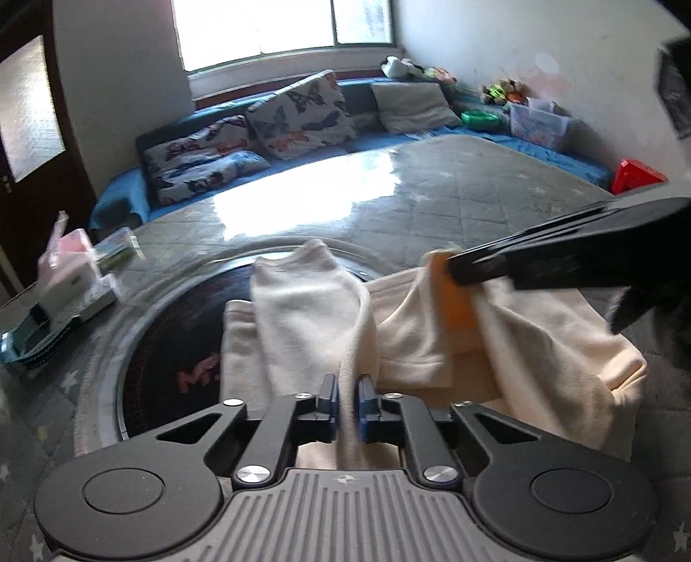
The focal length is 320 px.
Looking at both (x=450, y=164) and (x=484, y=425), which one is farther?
(x=450, y=164)

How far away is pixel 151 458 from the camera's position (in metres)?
0.058

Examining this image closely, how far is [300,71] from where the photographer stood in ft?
7.077

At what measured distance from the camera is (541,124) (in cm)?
149.6

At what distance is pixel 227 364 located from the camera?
0.214 meters

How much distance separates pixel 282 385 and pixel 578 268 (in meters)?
0.166

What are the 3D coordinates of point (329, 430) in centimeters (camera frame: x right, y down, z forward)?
(-0.6, 4.1, 9.9)

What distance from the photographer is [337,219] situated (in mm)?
357

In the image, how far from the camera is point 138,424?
183 millimetres

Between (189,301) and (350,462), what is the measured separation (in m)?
0.219

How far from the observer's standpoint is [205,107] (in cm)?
170.3

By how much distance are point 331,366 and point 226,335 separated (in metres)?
0.096

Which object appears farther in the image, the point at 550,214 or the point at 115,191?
the point at 115,191

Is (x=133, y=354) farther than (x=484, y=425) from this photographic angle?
Yes

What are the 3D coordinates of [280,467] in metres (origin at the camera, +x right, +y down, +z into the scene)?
(-0.015, 0.037, 0.066)

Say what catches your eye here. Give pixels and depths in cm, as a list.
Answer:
- cream garment [311, 311]: 23.7 cm

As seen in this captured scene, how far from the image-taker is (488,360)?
0.181 m

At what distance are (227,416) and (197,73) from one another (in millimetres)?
2740
